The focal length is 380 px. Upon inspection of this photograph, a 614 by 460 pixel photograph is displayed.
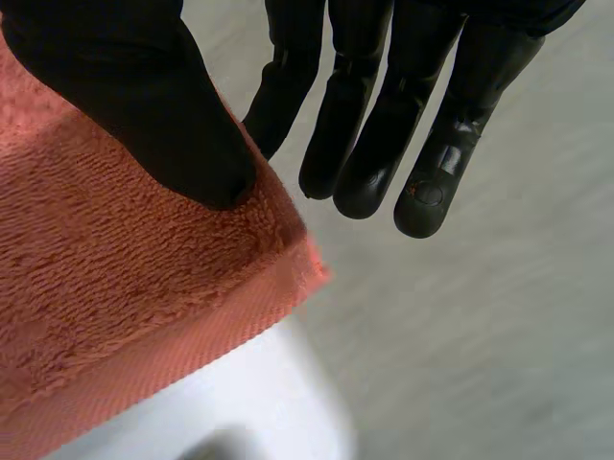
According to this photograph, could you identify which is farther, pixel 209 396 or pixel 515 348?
pixel 515 348

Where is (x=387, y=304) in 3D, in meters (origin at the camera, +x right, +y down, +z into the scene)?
(0.128, 0.119, 0.581)

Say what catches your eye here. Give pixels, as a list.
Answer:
- towel (115, 278)

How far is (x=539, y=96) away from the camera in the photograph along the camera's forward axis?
46.5cm

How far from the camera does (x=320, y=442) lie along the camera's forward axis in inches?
17.29

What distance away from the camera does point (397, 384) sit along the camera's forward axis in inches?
23.36

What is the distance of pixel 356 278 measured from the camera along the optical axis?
59.1 centimetres

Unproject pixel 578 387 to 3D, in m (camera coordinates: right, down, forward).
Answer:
(0.372, 0.218, 0.507)

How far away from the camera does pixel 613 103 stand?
44.1cm

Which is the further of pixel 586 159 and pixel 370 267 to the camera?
pixel 370 267

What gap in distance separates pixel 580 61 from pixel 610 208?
7.12 inches

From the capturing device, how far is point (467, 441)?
57.3cm

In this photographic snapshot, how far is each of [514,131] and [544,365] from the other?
0.322m

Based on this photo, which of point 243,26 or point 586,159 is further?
point 243,26

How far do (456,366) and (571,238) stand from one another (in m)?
0.239

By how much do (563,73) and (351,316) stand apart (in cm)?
43.5

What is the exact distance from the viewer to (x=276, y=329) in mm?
484

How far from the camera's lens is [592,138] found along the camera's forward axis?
0.454 meters
